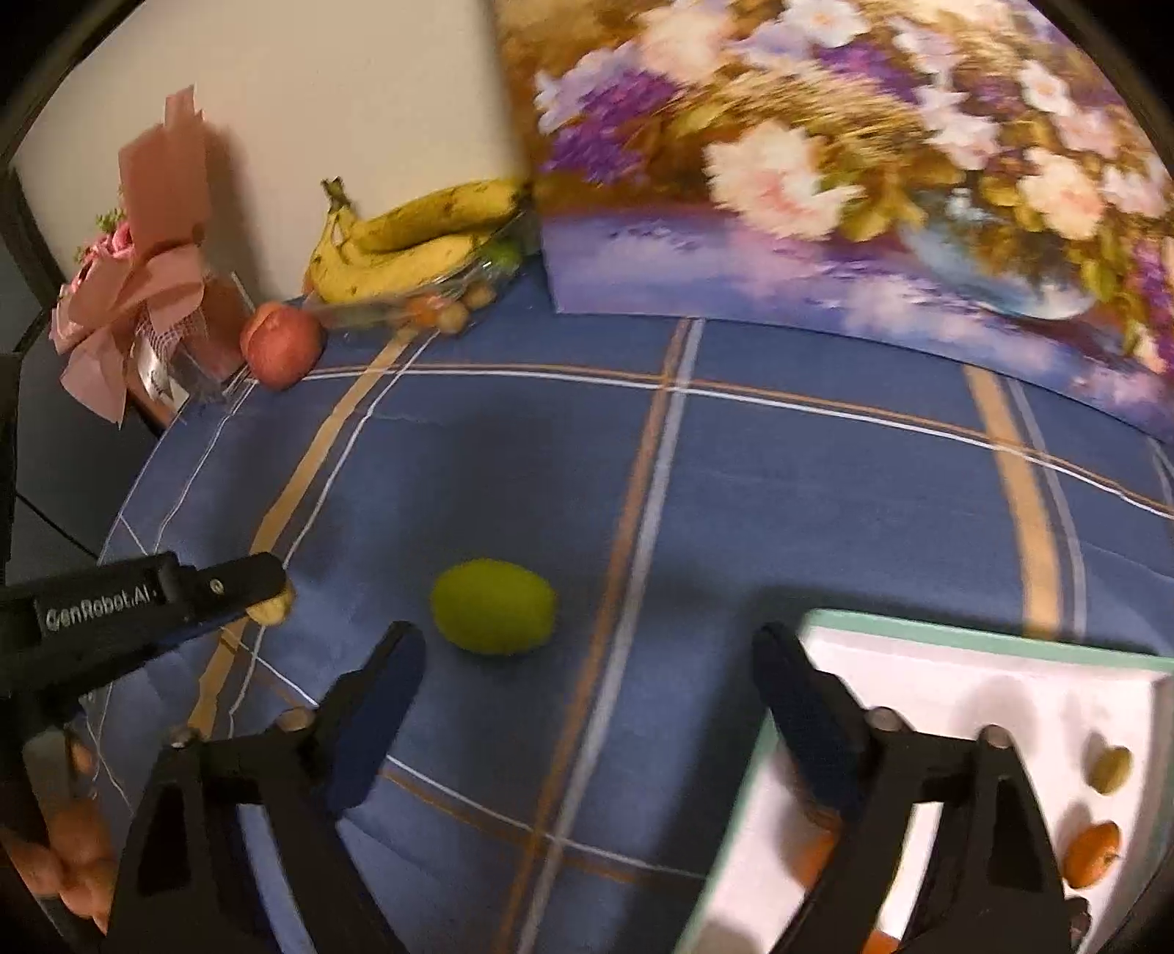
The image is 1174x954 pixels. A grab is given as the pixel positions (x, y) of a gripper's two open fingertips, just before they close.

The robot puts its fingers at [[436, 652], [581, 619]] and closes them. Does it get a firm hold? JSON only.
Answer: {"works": true}

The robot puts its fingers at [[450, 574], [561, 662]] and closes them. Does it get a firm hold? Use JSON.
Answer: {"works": true}

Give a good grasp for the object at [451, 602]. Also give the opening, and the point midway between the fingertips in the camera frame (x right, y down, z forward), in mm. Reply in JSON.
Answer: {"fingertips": [[496, 682], [505, 554]], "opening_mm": 56, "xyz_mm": [-35, 47, 182]}

